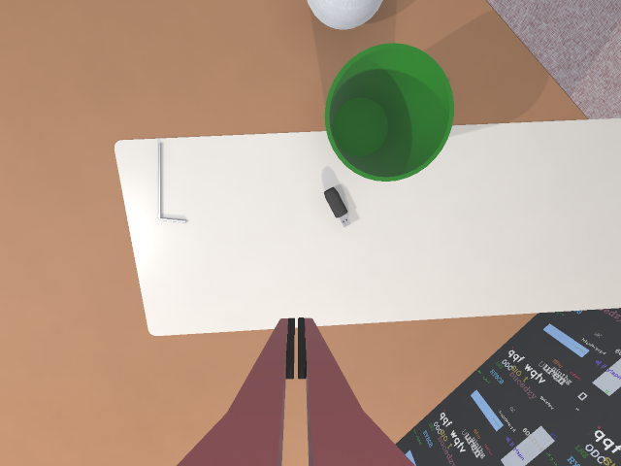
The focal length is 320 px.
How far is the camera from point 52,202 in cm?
31.5

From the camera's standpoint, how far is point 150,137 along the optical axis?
30.4 centimetres

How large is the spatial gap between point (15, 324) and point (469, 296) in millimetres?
496

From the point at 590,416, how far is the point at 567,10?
1.005 metres

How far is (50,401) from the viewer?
36.9cm

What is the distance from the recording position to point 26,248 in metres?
0.325

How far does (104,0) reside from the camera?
0.903ft

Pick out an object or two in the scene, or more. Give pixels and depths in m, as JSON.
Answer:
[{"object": "cup", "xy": [389, 112], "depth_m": 0.293}, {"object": "hex key", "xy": [159, 191], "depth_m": 0.313}, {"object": "plug", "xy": [337, 206], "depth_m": 0.313}]

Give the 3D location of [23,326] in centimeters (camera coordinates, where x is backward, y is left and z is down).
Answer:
(-34.5, 30.9, 10.1)

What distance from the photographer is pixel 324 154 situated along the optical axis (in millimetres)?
314

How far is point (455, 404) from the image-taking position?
2.181 feet

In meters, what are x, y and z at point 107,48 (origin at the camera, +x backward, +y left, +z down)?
(-0.284, 0.180, -0.164)

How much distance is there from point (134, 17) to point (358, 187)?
0.823 feet

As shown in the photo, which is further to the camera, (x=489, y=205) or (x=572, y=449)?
(x=572, y=449)

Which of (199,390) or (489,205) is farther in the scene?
(199,390)

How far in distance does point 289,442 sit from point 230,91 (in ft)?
1.329

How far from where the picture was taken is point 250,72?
29.3 centimetres

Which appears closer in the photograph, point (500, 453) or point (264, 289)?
point (264, 289)
